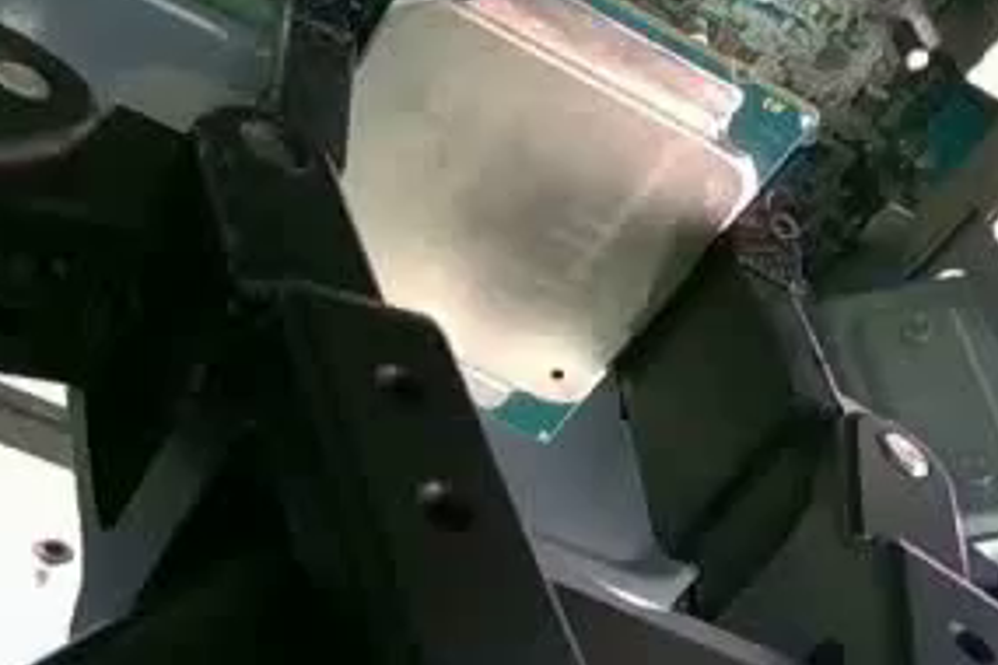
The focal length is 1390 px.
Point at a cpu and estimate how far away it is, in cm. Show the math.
Location: (537, 166)
Edge pixels: (353, 87), (689, 276)
Span in the image = √((689 − 353)² + (276 − 87)²) = 386 px
Real span ≈ 4.3 cm
Depth = focal length × real span ÷ span in the image = 1390 × 4.3 ÷ 386 = 15.5 cm
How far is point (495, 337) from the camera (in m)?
0.155
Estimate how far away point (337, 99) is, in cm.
13.0
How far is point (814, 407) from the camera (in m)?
0.129
